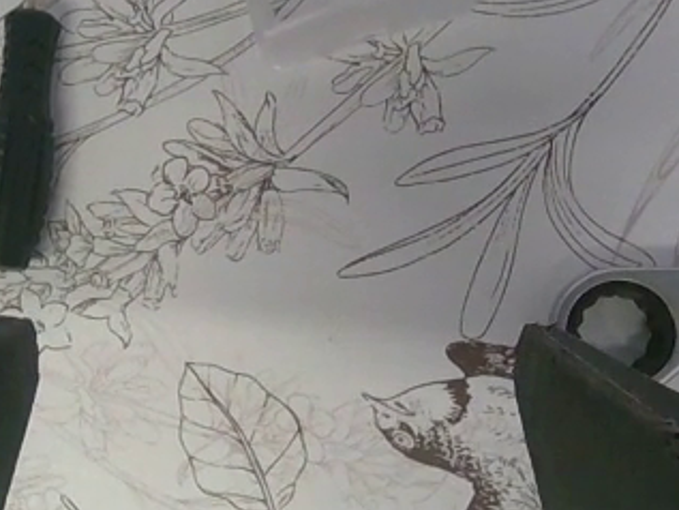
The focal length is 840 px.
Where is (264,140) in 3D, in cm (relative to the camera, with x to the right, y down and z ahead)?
(-2.1, -3.2, 23.6)

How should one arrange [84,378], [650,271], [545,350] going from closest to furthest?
[545,350] < [650,271] < [84,378]

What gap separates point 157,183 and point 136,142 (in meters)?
0.01

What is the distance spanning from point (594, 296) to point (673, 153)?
45 mm

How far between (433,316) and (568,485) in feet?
0.33

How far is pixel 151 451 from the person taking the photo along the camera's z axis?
0.763 feet

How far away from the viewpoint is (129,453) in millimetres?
233

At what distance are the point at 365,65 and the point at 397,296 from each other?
6.5cm

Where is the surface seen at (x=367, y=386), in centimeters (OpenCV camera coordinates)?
(0.7, 3.5, 22.8)

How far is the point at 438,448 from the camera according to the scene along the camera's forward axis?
0.740 feet

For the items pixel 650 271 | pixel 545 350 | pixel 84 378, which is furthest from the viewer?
pixel 84 378

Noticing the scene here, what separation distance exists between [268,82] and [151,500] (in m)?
0.12

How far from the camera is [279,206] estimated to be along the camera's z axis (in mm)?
234

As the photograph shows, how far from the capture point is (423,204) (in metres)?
0.23

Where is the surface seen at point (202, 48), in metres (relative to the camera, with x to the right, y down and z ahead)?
(-0.040, -0.060, 0.239)

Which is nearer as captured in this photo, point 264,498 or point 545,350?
point 545,350

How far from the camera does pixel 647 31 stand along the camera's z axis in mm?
227

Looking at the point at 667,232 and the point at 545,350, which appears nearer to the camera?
the point at 545,350

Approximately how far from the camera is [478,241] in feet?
0.75

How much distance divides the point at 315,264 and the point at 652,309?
87mm

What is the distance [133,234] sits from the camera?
0.779ft

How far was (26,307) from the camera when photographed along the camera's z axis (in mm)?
239
